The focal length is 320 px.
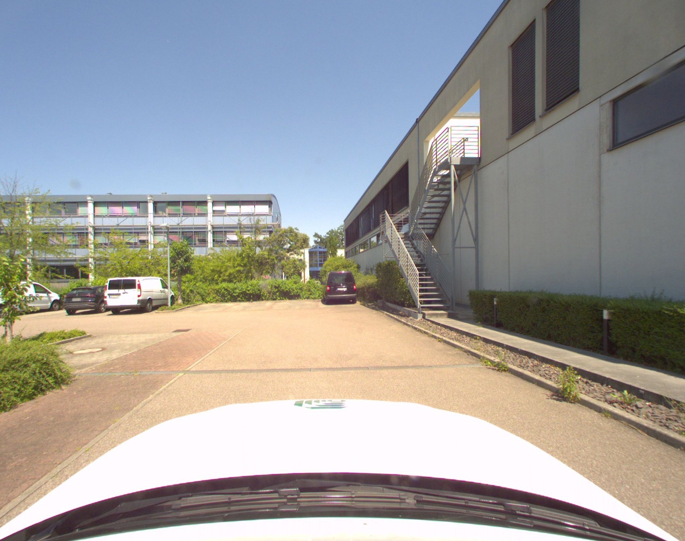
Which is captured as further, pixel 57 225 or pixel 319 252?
pixel 319 252

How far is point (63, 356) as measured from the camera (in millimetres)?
4438

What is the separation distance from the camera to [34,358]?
421cm

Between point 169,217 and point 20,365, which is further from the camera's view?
point 169,217

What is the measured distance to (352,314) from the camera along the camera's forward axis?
13248 millimetres

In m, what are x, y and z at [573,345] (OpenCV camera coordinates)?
(4.12, 1.35, 6.12)

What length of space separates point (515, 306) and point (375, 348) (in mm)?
3396

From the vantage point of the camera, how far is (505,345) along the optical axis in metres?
6.33

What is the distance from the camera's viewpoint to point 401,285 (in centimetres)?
1248

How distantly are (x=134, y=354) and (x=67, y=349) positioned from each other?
7.00ft

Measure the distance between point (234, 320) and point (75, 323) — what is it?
7197 mm

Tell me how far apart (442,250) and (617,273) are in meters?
7.76

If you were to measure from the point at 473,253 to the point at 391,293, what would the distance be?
145 inches

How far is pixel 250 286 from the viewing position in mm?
21006

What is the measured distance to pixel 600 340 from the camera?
5680 mm

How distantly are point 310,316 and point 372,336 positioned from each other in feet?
16.2

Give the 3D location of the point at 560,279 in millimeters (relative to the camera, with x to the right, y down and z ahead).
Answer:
(5080, 223, 7987)

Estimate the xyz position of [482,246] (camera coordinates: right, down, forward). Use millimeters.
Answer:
(4655, -766, 11218)

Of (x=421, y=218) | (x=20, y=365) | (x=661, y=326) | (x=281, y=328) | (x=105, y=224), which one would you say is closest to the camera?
(x=20, y=365)

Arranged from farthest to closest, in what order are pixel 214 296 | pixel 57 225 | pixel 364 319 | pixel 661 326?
1. pixel 57 225
2. pixel 214 296
3. pixel 364 319
4. pixel 661 326

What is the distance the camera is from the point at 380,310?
544 inches

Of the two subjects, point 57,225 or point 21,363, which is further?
point 57,225

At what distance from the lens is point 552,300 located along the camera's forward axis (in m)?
6.56
